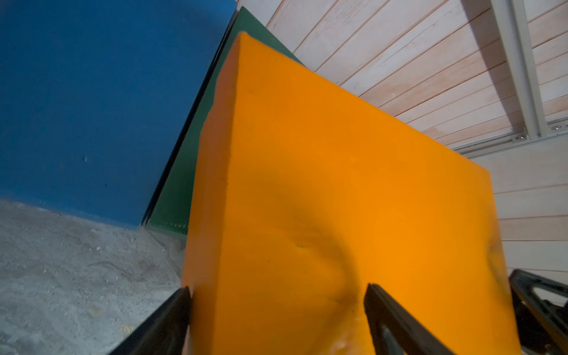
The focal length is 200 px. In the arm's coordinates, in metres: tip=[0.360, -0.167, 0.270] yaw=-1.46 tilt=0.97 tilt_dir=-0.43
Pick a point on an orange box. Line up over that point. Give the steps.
Orange box: pixel (334, 202)
Where the gripper would land: (279, 293)
Error right in the picture ≈ 0.016 m
Error up in the picture ≈ 0.039 m
Picture right, in the arm's axes = (cos(yaw), sin(yaw)) = (cos(-1.46), sin(-1.46)) = (0.111, -0.994)
Picture up, in the arm's axes = (-sin(yaw), cos(yaw)) = (0.994, 0.111)
Move = error right × picture right + error up × picture up = 0.016 × (0.111, -0.994) + 0.039 × (0.994, 0.111) = (0.041, -0.012) m
Goal = tip + move = (0.360, -0.167) + (0.041, -0.012) = (0.401, -0.179) m
Length of the move = √(0.041² + (-0.012)²) = 0.043 m
Lined up already (within 0.02 m)? 0.043 ≥ 0.02, so no
